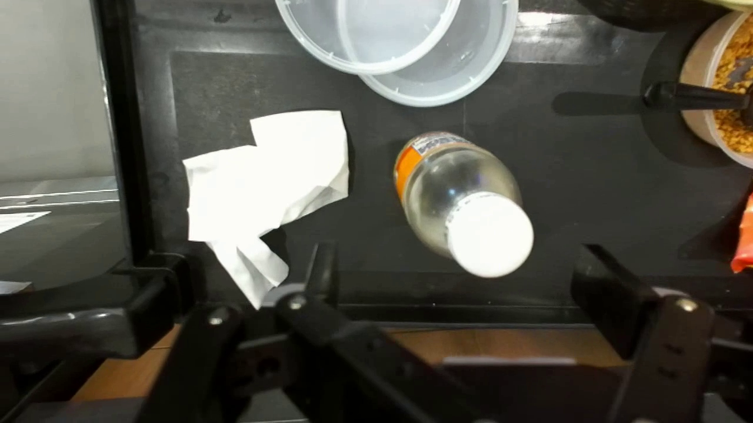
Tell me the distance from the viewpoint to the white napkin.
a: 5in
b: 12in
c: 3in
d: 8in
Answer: b
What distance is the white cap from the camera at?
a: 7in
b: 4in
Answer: a
